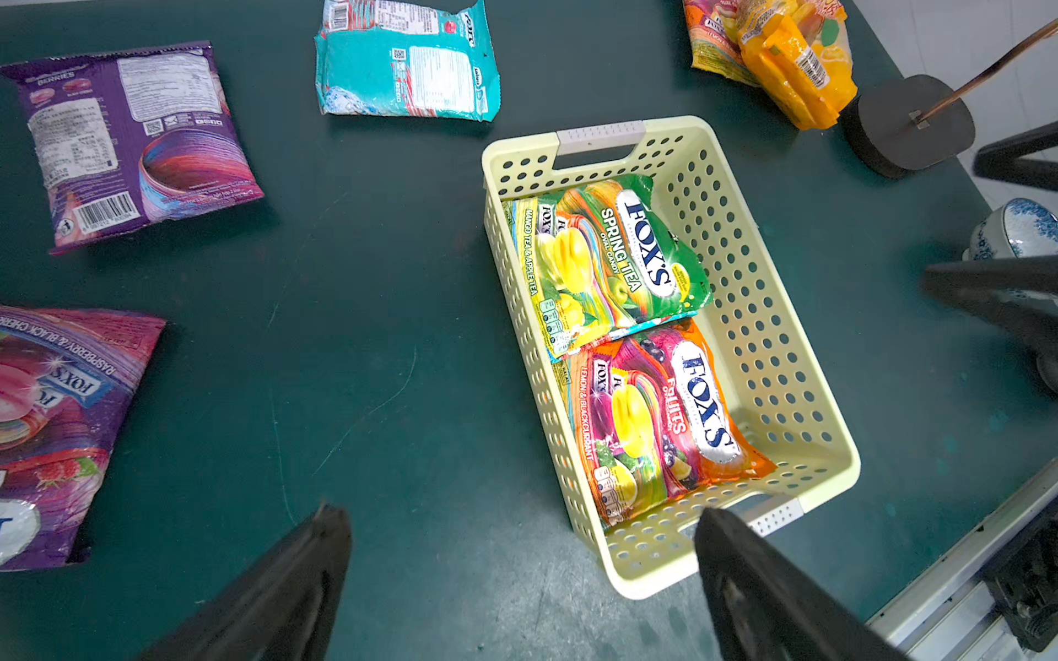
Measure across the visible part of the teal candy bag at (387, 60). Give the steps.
Real size ≈ 16.5 cm
Opposite edges: (317, 60), (494, 60)
Size in the image = 494 - 317 = 177 px
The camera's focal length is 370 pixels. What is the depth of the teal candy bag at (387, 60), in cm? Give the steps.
Depth = focal length · real size / size in the image = 370 · 16.5 / 177 = 34.5 cm
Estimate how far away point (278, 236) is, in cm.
30.5
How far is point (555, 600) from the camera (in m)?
0.278
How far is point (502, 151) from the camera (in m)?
0.274
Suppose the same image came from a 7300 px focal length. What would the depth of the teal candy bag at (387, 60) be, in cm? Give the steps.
Depth = focal length · real size / size in the image = 7300 · 16.5 / 177 = 680.5 cm
